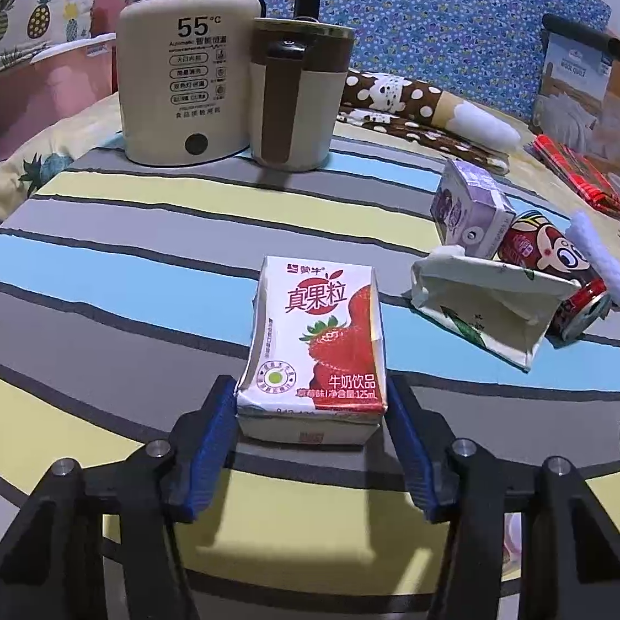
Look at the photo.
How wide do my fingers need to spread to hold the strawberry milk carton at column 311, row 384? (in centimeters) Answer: ~4.8 centimeters
